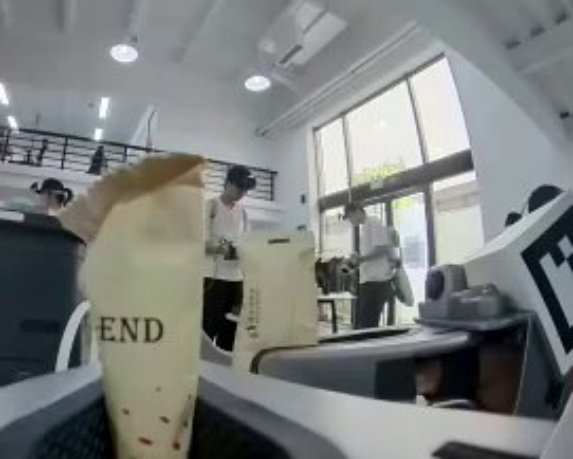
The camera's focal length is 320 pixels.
camera range to the point at column 121, row 307: 7 cm.
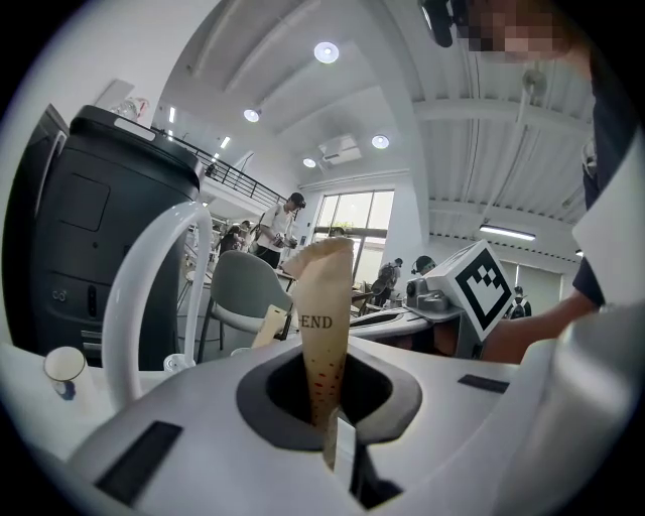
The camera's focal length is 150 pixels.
camera range to the point at column 212, row 183: 411 cm.
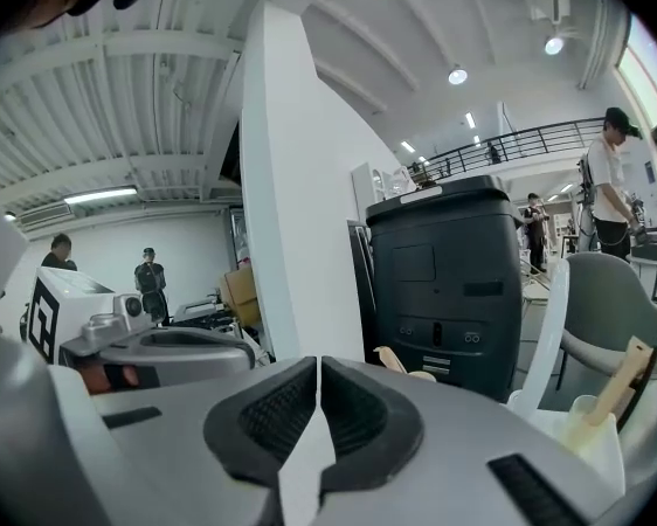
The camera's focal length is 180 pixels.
camera range to the point at column 292, row 300: 41 cm.
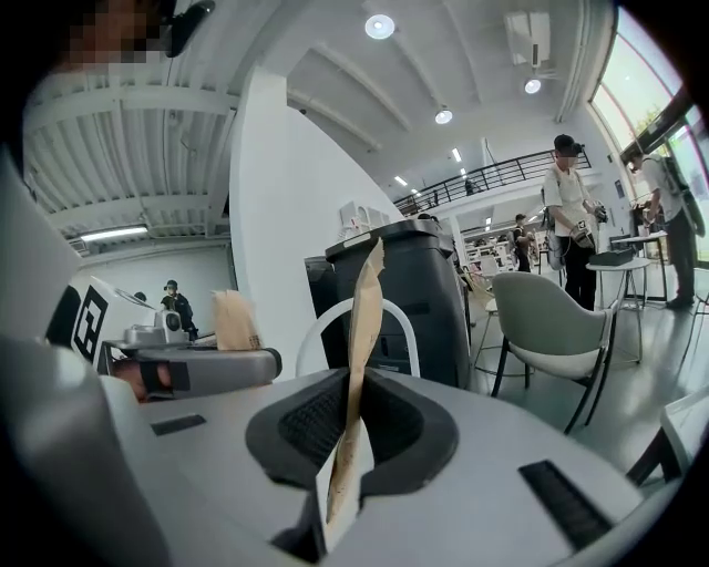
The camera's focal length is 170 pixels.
camera range to the point at column 389, row 393: 7 cm.
